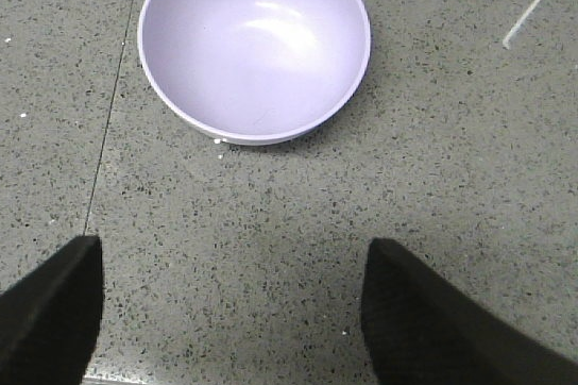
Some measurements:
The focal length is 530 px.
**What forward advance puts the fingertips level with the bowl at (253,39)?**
Around 254 millimetres to go.

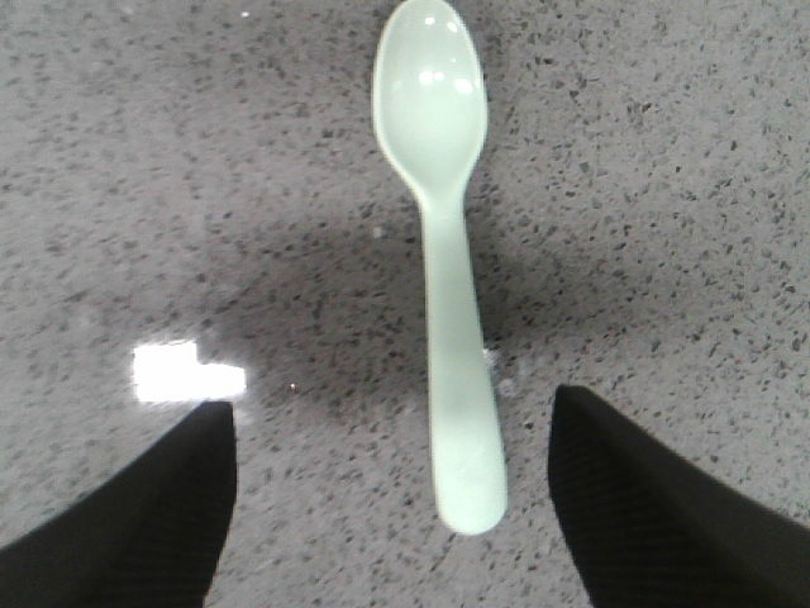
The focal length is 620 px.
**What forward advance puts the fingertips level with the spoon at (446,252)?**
Around 71 millimetres to go.

